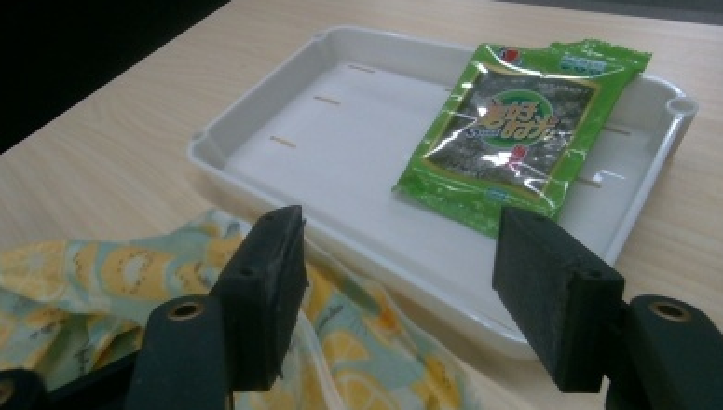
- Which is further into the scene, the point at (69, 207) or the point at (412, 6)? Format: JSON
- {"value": "point at (412, 6)"}
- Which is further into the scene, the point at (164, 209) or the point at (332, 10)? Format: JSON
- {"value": "point at (332, 10)"}
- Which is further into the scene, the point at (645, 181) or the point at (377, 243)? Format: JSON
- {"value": "point at (377, 243)"}
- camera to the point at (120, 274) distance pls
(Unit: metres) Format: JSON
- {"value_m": 0.209}
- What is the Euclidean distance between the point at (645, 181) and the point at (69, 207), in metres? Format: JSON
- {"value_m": 0.476}
